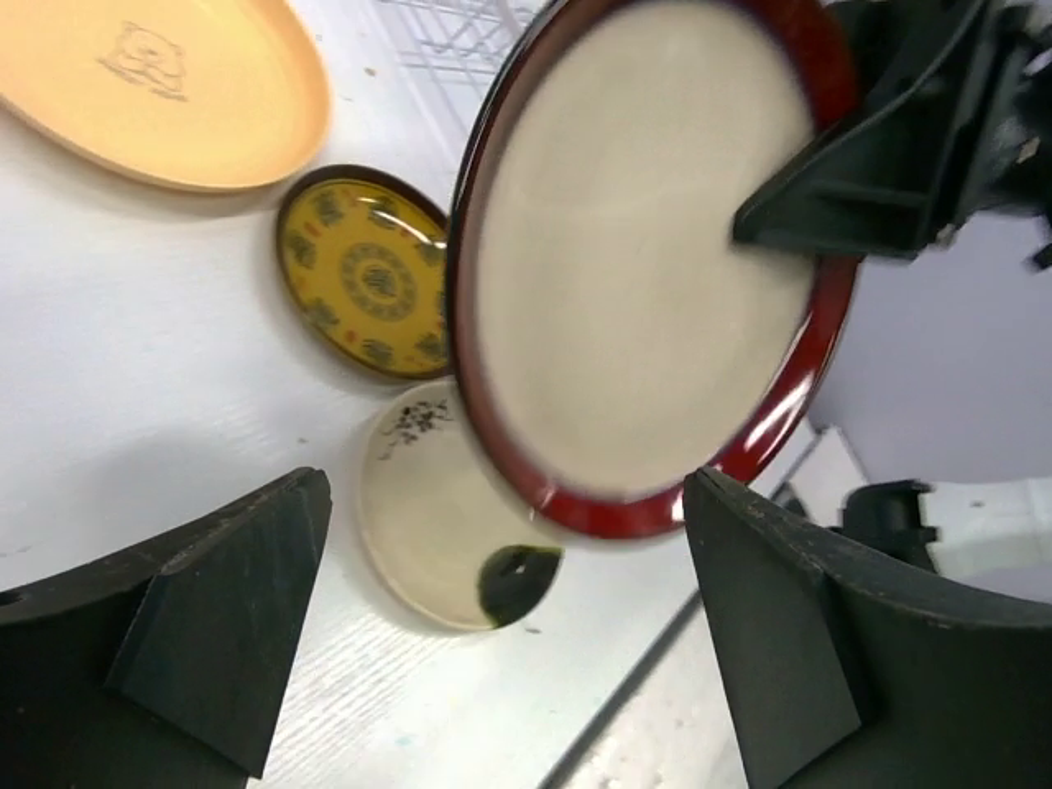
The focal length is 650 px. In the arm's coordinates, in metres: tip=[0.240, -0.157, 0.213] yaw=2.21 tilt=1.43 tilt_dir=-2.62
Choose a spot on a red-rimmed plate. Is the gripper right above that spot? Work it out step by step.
Red-rimmed plate: at (809, 36)
Where the gripper would land: (229, 610)
Gap right in the image ≈ 0.079 m
Gap up in the image ≈ 0.164 m
Image right, in the arm's axes = (cos(yaw), sin(yaw)) = (cos(2.21), sin(2.21)) = (-0.597, 0.803)
Image up, in the arm's axes = (-sin(yaw), cos(yaw)) = (-0.803, -0.597)
Move = gap right × image right + gap up × image up = 0.079 × (-0.597, 0.803) + 0.164 × (-0.803, -0.597) = (-0.179, -0.034) m
New position = tip + move = (0.240, -0.157) + (-0.179, -0.034) = (0.061, -0.191) m
Distance to move = √((-0.179)² + (-0.034)²) = 0.182 m
Lined up (within 0.02 m)? 0.182 ≥ 0.02, so no
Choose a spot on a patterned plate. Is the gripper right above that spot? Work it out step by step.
Patterned plate: at (359, 239)
Where the gripper would land: (229, 610)
Gap right in the image ≈ 0.029 m
Gap up in the image ≈ 0.235 m
Image right, in the arm's axes = (cos(yaw), sin(yaw)) = (cos(2.21), sin(2.21)) = (-0.597, 0.803)
Image up, in the arm's axes = (-sin(yaw), cos(yaw)) = (-0.803, -0.597)
Move = gap right × image right + gap up × image up = 0.029 × (-0.597, 0.803) + 0.235 × (-0.803, -0.597) = (-0.206, -0.117) m
New position = tip + move = (0.240, -0.157) + (-0.206, -0.117) = (0.034, -0.274) m
Distance to move = √((-0.206)² + (-0.117)²) = 0.237 m
Lined up (within 0.02 m)? 0.237 ≥ 0.02, so no
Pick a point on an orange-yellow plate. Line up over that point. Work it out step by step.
Orange-yellow plate: at (203, 94)
Where the gripper would land: (229, 610)
Gap right in the image ≈ -0.079 m
Gap up in the image ≈ 0.282 m
Image right, in the arm's axes = (cos(yaw), sin(yaw)) = (cos(2.21), sin(2.21)) = (-0.597, 0.803)
Image up, in the arm's axes = (-sin(yaw), cos(yaw)) = (-0.803, -0.597)
Move = gap right × image right + gap up × image up = -0.079 × (-0.597, 0.803) + 0.282 × (-0.803, -0.597) = (-0.179, -0.232) m
New position = tip + move = (0.240, -0.157) + (-0.179, -0.232) = (0.061, -0.389) m
Distance to move = √((-0.179)² + (-0.232)²) = 0.293 m
Lined up to begin with (within 0.02 m)? 0.293 ≥ 0.02, so no
